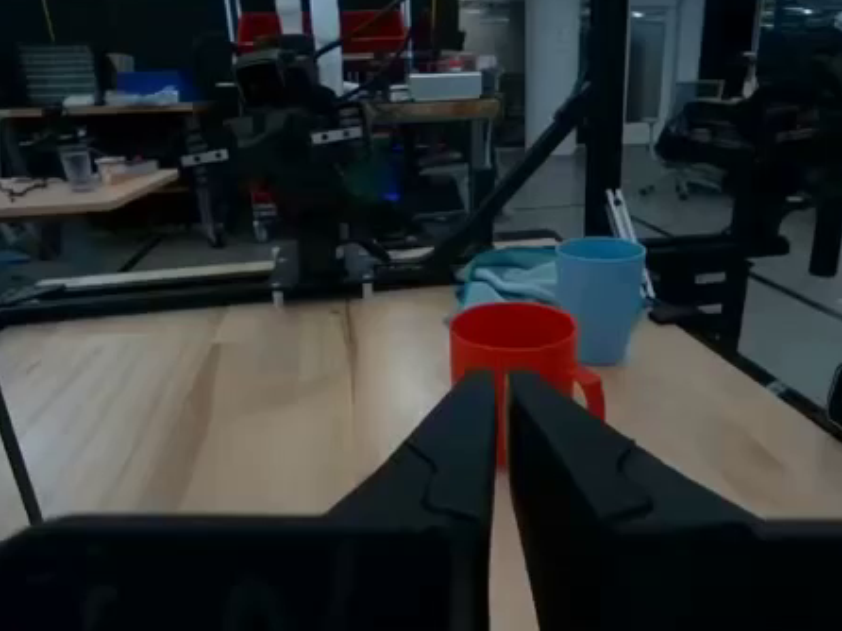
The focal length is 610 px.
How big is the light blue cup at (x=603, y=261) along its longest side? It's 11.8 cm long.
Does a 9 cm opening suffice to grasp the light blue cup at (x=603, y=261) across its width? Yes.
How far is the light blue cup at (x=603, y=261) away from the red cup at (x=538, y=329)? That's roughly 10.1 cm.
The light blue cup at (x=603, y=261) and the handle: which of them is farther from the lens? It's the light blue cup.
